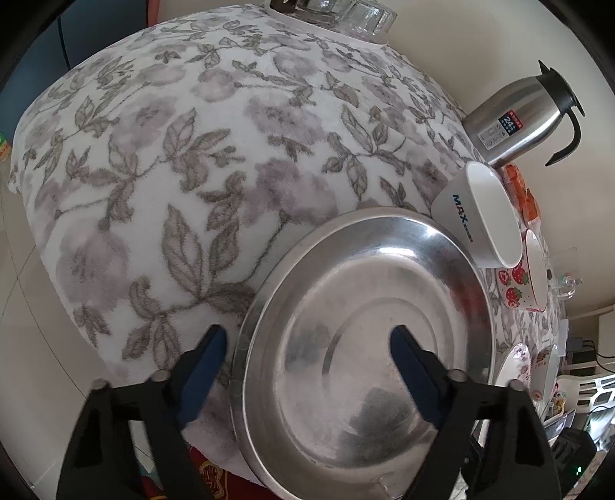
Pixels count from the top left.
Q1. Estimate the camera's range to point (x=451, y=359). Round it.
A1. Point (x=451, y=359) sits about 7 inches away.

Q2. closest to cam between point (x=138, y=423) and point (x=374, y=370)?
A2. That would be point (x=138, y=423).

Q3. Work out how far point (x=215, y=111) is from the camera's viewpoint. Round it.
A3. Point (x=215, y=111) sits about 6 inches away.

